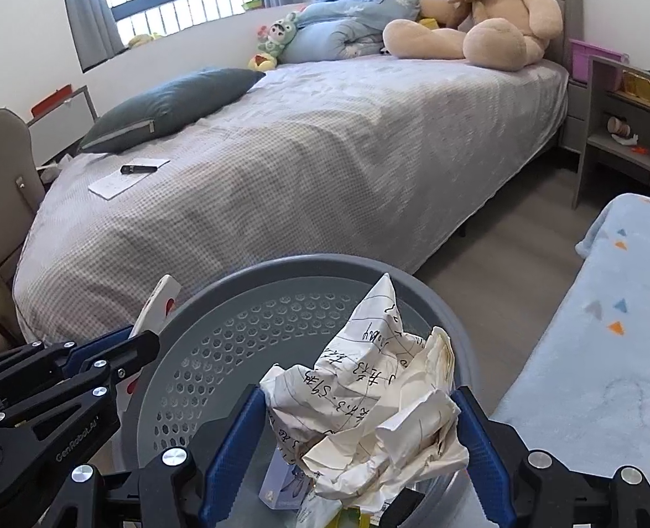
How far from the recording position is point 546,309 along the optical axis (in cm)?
72.9

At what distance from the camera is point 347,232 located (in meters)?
0.613

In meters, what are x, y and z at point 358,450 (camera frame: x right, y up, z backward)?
(0.009, -0.057, -0.092)

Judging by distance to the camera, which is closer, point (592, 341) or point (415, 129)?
point (592, 341)

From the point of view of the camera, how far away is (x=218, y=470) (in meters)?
0.067

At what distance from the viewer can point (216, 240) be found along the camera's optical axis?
0.460 metres

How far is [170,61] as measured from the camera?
1453 mm

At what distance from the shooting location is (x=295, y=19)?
56.08 inches

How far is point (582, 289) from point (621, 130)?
1205 millimetres

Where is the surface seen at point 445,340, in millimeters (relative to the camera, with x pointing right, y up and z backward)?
(43, -27, -115)

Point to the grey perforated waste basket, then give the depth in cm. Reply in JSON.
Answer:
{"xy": [225, 344], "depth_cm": 31.4}

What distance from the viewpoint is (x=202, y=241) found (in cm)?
45.3

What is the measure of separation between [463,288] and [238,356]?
68.0 cm

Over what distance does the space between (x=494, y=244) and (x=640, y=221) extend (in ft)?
2.196

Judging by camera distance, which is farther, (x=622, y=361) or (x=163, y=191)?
(x=163, y=191)

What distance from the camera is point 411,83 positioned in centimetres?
64.0

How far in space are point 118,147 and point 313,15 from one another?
4.188ft

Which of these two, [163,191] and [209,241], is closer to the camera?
[163,191]

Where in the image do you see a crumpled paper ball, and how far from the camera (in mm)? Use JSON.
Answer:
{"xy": [374, 404], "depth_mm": 97}
